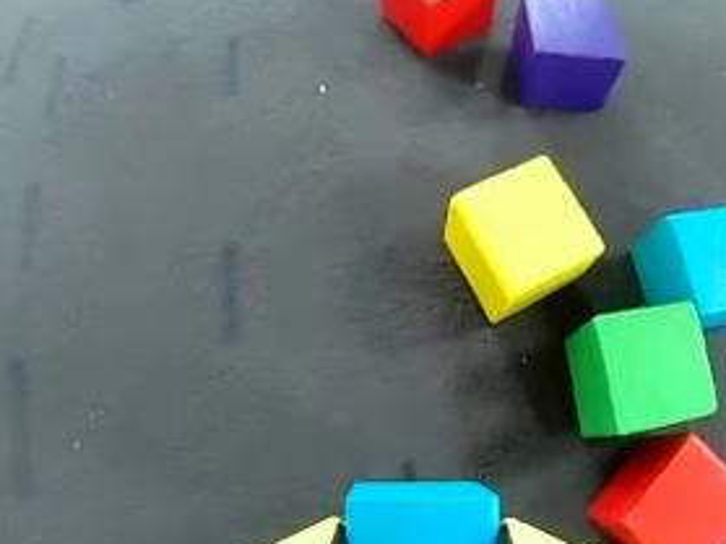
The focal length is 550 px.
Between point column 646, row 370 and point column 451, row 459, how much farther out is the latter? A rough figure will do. 0.03 meters.
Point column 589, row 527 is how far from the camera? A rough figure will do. 0.14 meters.
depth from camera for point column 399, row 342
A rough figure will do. 0.16 meters.
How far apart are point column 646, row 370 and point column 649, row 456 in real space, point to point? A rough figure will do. 0.03 meters.
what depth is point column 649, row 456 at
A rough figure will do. 0.13 meters.
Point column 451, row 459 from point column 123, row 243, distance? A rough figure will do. 0.13 meters.
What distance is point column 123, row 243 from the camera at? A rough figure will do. 0.18 meters.
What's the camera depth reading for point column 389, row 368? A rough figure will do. 0.16 meters.
